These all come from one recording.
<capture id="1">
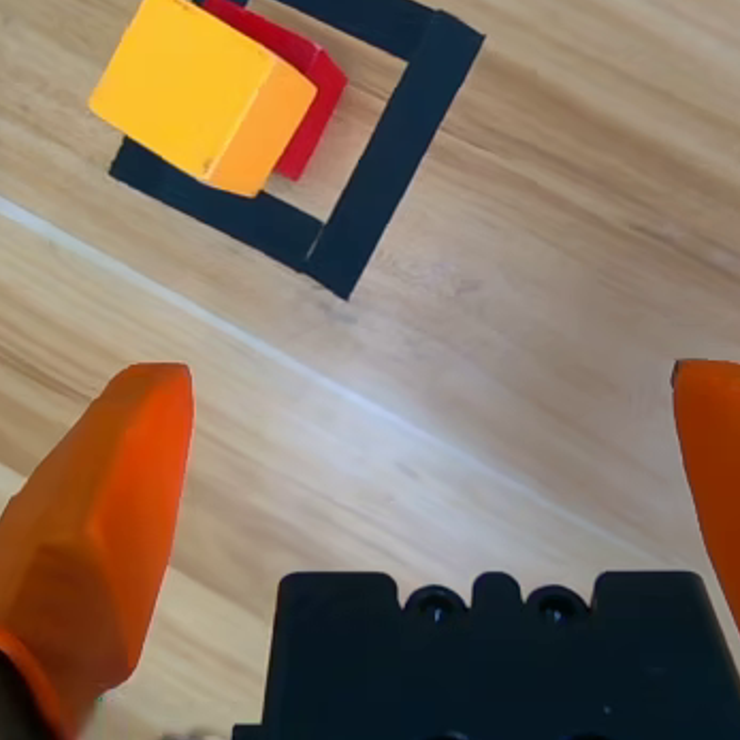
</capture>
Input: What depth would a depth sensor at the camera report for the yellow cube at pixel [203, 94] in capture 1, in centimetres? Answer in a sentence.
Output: The distance between the camera and the yellow cube at pixel [203, 94] in capture 1 comes out to 22.1 cm.
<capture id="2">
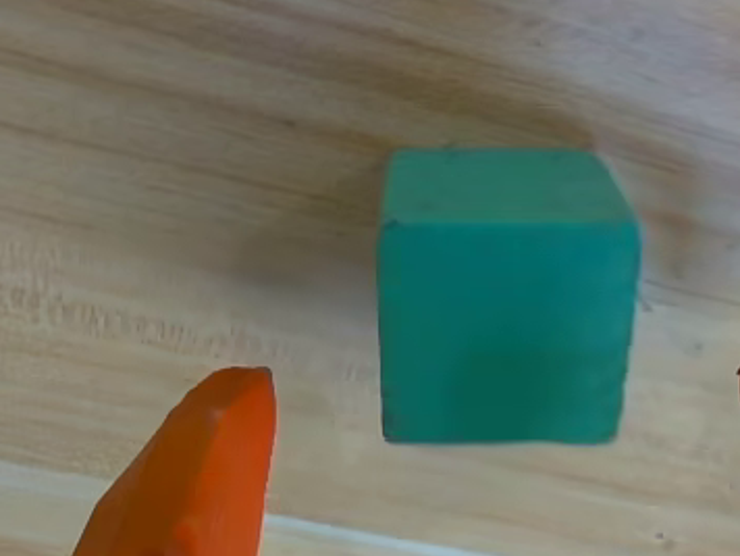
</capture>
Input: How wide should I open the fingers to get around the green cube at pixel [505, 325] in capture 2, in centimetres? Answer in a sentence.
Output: The width across the green cube at pixel [505, 325] in capture 2 works out to 4.0 cm.
